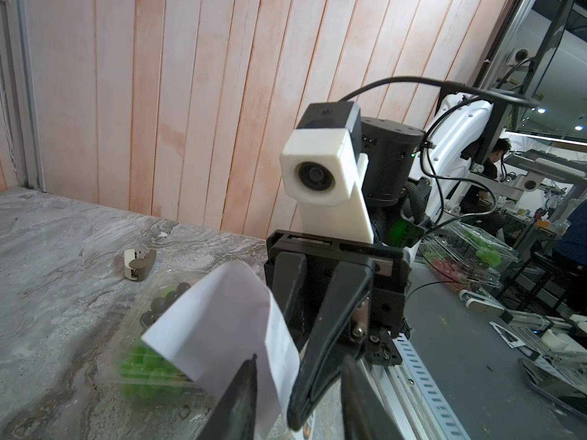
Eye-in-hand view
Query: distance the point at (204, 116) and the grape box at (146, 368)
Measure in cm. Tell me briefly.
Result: Going straight from the point at (204, 116) to the grape box at (146, 368) covers 52.8 centimeters.
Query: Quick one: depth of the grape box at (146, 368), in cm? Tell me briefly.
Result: In camera coordinates, the grape box at (146, 368) has a depth of 24.5 centimeters.
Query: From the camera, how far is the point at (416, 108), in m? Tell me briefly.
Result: In camera coordinates, the point at (416, 108) has a depth of 0.679 meters.
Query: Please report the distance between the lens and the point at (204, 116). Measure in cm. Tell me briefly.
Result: Along the camera's viewing axis, the point at (204, 116) is 61.5 centimeters out.
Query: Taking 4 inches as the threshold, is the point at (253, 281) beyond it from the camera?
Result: Nope.
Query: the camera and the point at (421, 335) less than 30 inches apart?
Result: Yep.
